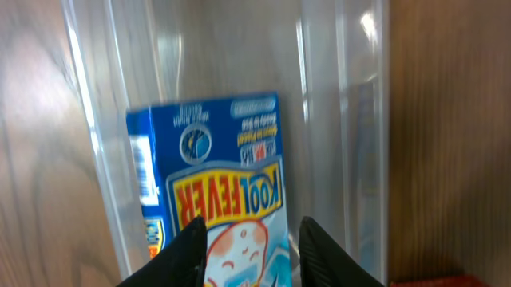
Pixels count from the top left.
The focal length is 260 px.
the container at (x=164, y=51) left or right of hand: left
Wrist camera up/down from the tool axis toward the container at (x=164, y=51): up
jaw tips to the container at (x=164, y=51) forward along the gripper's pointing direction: 5.4 inches
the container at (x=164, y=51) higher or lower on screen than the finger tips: higher
